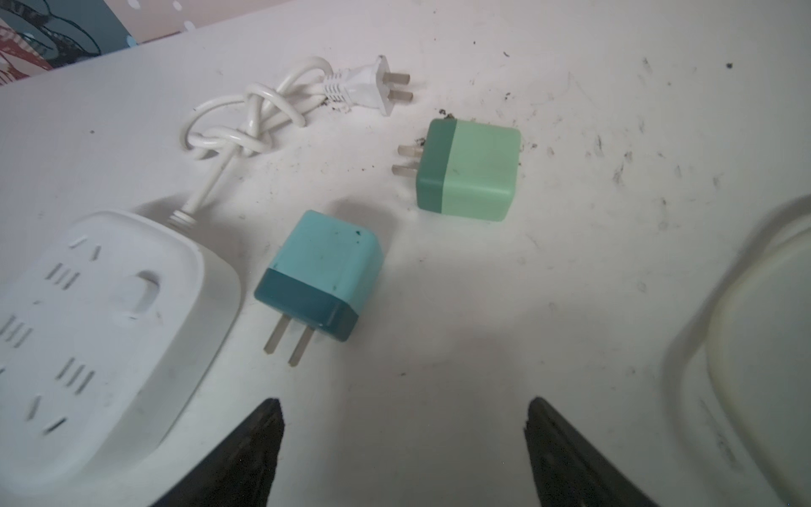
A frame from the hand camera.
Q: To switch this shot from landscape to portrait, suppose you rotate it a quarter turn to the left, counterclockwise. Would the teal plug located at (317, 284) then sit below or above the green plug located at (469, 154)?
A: below
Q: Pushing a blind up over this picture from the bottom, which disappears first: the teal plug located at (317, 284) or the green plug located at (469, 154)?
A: the teal plug
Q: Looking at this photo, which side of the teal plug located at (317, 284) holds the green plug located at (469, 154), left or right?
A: right
